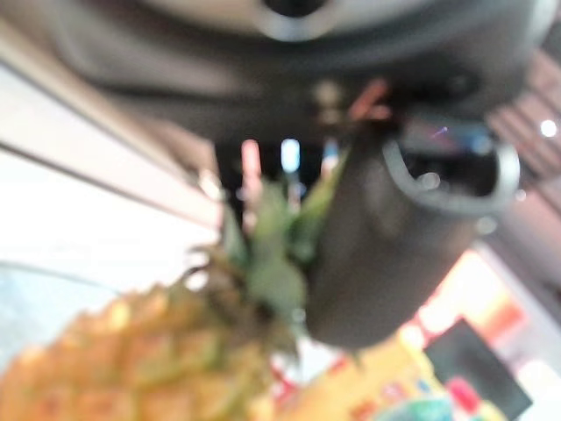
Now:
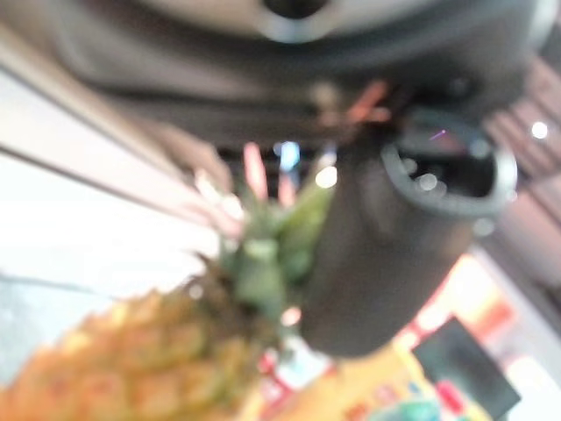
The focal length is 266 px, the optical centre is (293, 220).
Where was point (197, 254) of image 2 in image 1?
moved
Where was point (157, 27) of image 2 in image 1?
on the gripper
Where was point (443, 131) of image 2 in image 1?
moved
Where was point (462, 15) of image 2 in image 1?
on the gripper
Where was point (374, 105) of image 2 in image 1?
on the gripper
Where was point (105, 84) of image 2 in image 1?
on the gripper
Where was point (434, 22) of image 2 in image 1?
on the gripper
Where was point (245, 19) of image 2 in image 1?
on the gripper
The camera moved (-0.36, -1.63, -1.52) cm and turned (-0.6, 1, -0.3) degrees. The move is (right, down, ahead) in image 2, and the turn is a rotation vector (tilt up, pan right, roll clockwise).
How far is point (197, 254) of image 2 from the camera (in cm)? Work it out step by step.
Same point in image 1: it moved, so can't triangulate
Estimated depth ~ 11.7 cm
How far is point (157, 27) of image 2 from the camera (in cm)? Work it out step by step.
Same point in image 1: it moves with the camera, so can't triangulate
Estimated depth ~ 4.0 cm
